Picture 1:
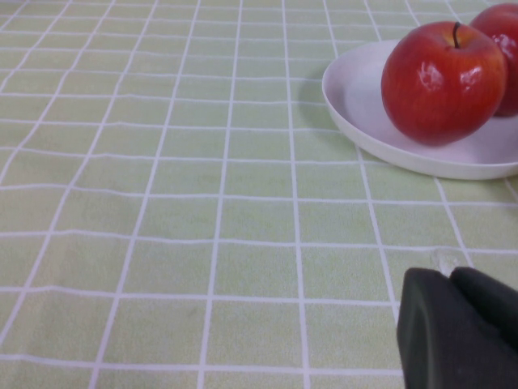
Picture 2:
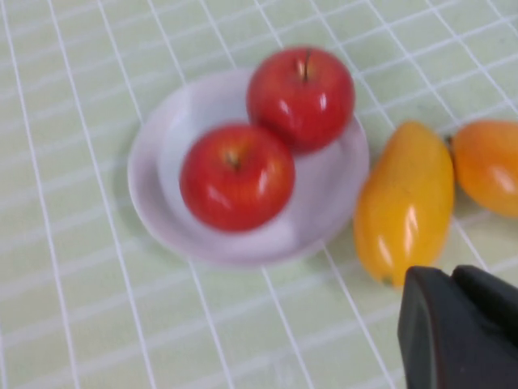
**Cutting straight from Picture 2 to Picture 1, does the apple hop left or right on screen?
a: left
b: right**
b

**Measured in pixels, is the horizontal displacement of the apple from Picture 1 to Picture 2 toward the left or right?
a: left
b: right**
a

